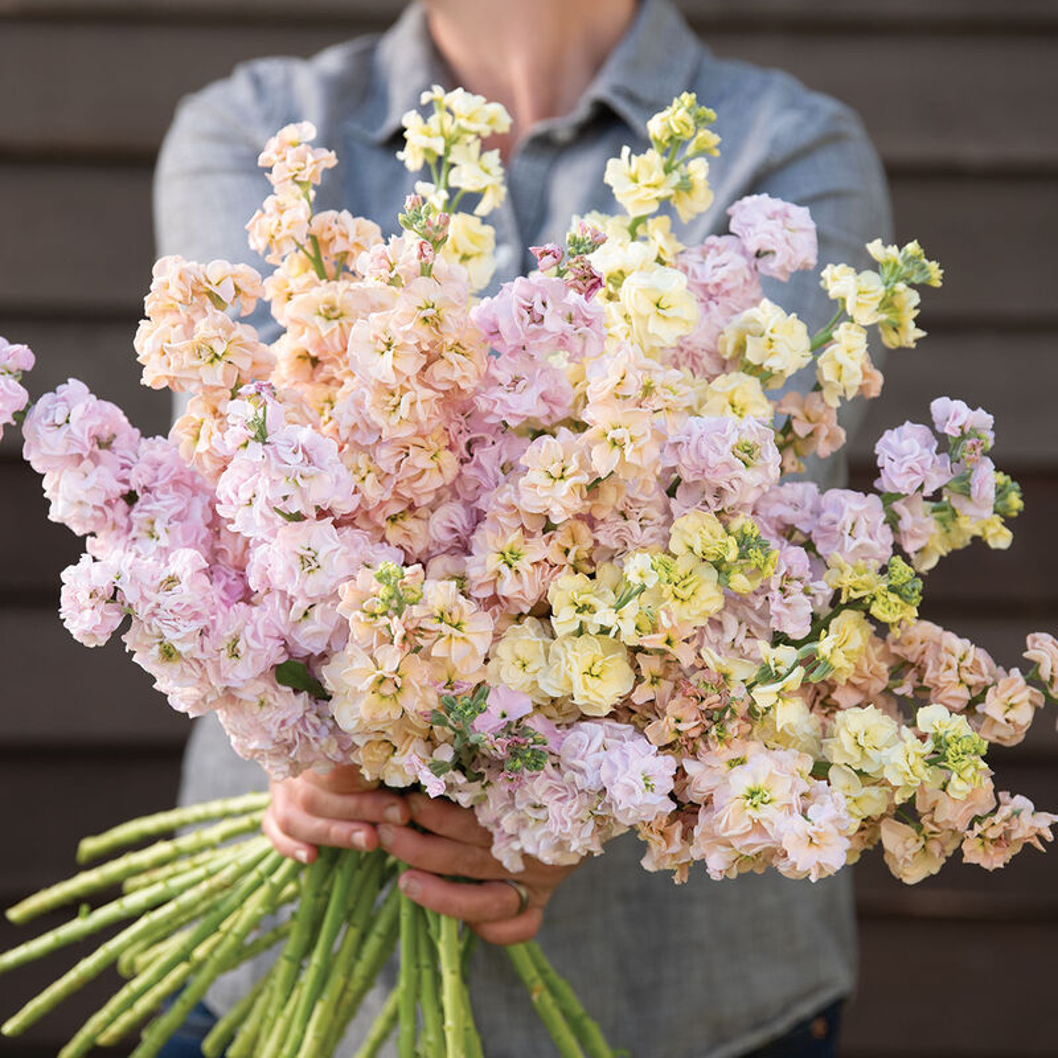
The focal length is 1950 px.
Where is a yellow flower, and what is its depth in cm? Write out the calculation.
Pixel: (521, 659)
Edges: (519, 689), (525, 618)
Apparent size = √((525 − 519)² + (689 − 618)²) = 71 px
Actual size ≈ 3.8 cm
Distance from the camera = focal length × actual size ÷ apparent size = 1950 × 3.8 ÷ 71 = 104.4 cm
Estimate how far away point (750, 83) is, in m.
1.53
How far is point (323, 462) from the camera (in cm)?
99.4
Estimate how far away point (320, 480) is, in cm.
99.1
